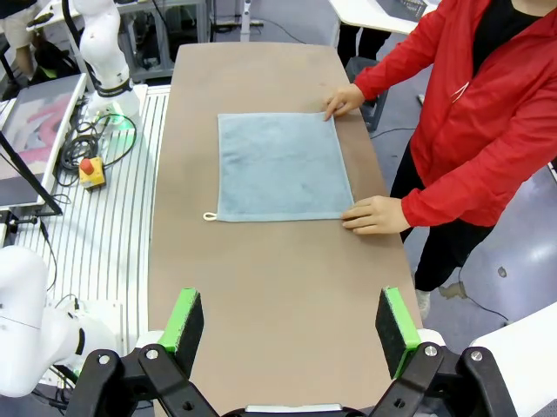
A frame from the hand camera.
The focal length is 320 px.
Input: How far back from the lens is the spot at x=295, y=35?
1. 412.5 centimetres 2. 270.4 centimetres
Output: 2
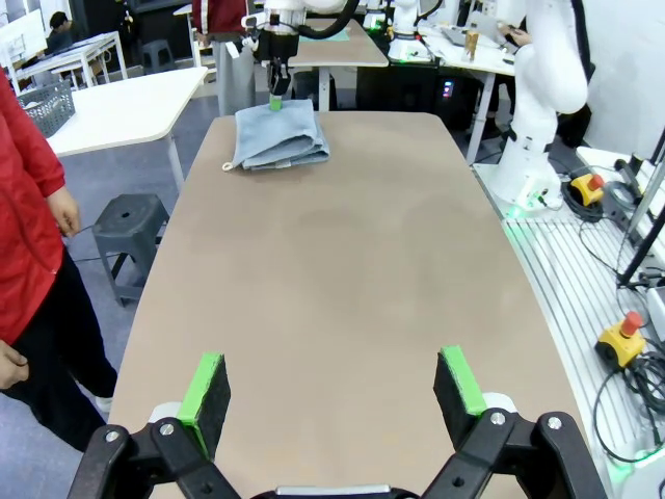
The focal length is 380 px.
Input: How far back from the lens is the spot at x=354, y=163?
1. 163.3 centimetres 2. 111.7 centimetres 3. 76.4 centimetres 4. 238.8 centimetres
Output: 3
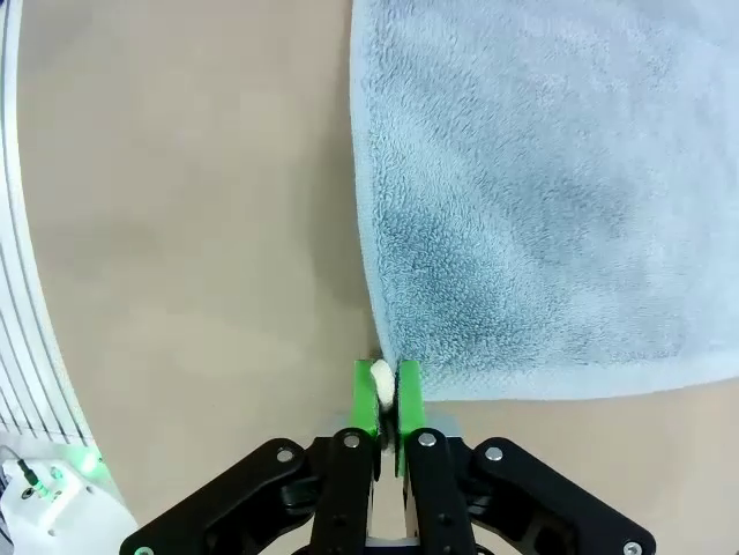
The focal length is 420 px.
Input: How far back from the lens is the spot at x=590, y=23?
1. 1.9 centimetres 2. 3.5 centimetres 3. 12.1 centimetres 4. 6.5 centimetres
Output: 3
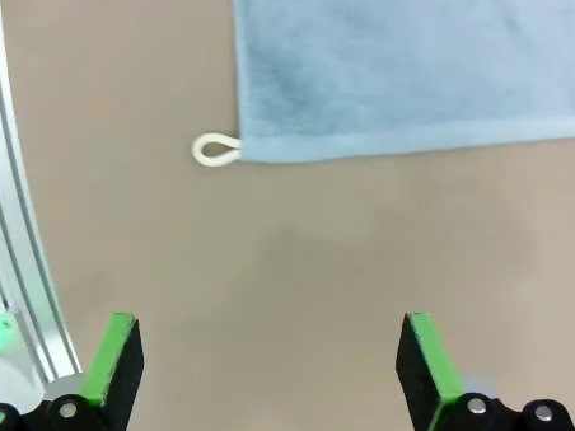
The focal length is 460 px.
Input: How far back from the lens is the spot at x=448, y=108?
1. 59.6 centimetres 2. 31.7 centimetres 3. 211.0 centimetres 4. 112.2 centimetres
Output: 2
